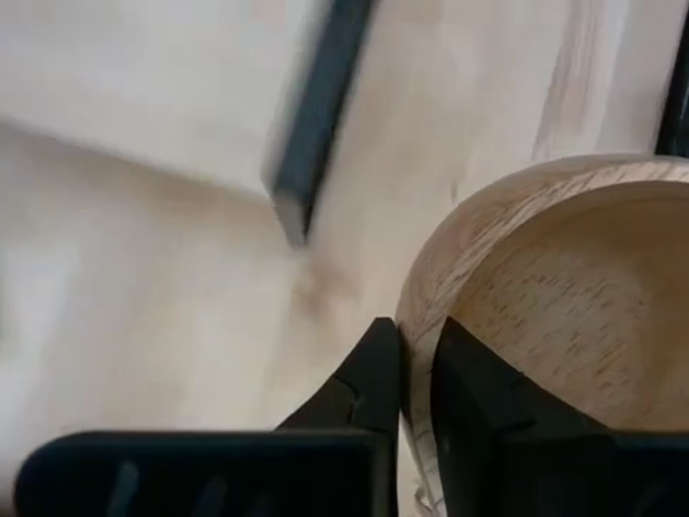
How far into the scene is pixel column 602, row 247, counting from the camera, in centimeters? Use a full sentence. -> Pixel column 602, row 247 sits 12.3 centimeters from the camera.
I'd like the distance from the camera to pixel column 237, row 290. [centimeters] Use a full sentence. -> From the lens, pixel column 237, row 290 is about 31.5 centimeters away.
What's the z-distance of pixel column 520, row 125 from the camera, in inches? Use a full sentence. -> Relative to the camera, pixel column 520, row 125 sits at a depth of 13.8 inches.
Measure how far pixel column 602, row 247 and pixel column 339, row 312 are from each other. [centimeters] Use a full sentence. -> In the real scene, pixel column 602, row 247 and pixel column 339, row 312 are separated by 21.5 centimeters, point to point.
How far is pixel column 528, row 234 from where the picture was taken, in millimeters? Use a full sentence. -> Measured from the camera, pixel column 528, row 234 is 122 millimeters away.
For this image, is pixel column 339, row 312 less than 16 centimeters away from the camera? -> no
